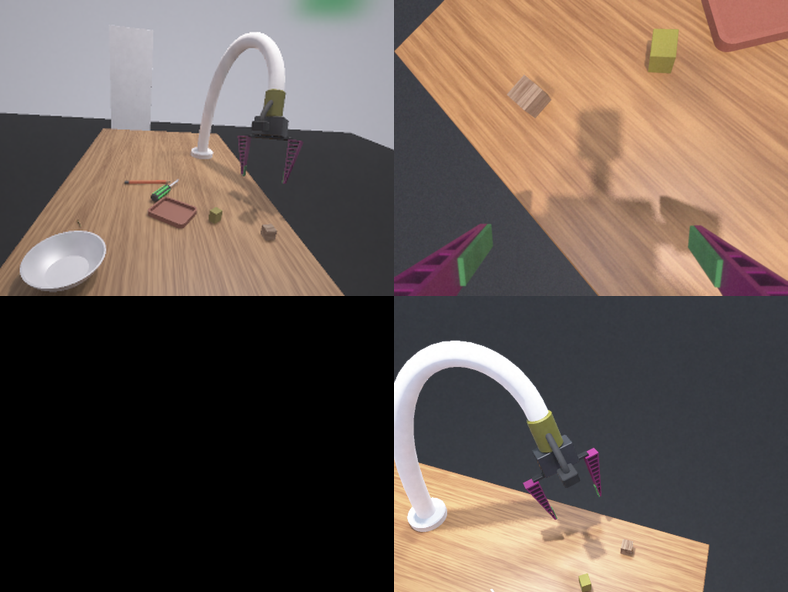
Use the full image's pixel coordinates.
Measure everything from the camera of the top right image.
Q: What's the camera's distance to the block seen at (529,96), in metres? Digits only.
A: 0.211
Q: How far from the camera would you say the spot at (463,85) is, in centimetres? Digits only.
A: 25.5
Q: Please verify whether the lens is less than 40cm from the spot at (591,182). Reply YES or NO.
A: YES
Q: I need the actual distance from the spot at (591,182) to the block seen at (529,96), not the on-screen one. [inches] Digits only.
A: 3.7
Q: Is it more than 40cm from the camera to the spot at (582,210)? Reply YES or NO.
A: NO
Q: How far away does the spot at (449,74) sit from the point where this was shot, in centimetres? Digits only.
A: 26.1
